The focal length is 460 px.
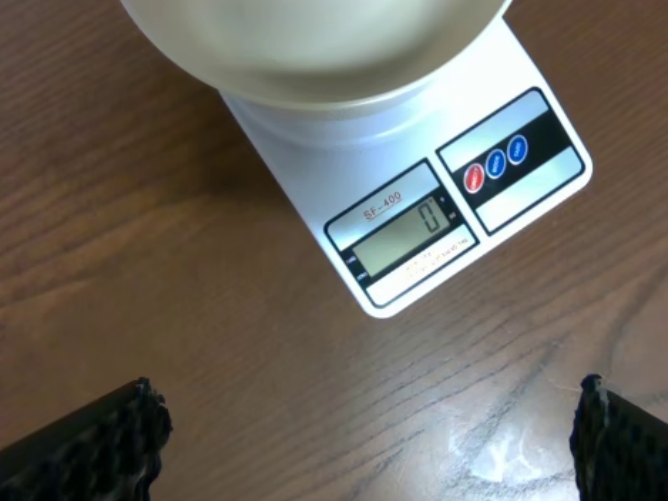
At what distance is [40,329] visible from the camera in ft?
0.918

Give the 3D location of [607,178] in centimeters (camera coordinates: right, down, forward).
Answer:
(16.1, -4.2, 25.8)

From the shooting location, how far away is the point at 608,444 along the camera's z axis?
8.5cm

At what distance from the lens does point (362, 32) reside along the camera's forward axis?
0.234 m

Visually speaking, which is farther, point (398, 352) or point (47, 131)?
point (47, 131)

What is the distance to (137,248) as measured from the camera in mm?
278

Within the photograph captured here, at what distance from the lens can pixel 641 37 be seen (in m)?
0.260

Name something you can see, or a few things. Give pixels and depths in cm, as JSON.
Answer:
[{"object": "display", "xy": [406, 229], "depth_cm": 24.8}, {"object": "scale", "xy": [299, 151], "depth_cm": 24.9}, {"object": "cream bowl", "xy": [314, 37], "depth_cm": 23.6}]

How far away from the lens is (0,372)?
0.920 ft

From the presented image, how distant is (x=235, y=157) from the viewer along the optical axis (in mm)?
275

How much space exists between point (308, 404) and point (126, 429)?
18.5cm

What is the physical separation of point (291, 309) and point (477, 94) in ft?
0.518

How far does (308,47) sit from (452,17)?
2.85 inches

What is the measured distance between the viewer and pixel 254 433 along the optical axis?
0.268m

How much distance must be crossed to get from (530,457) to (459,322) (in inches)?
3.46

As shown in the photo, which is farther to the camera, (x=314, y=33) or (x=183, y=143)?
(x=183, y=143)

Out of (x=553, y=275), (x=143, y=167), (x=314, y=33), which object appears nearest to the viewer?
(x=314, y=33)

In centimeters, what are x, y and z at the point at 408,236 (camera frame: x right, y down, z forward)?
(4.0, -0.7, 24.8)
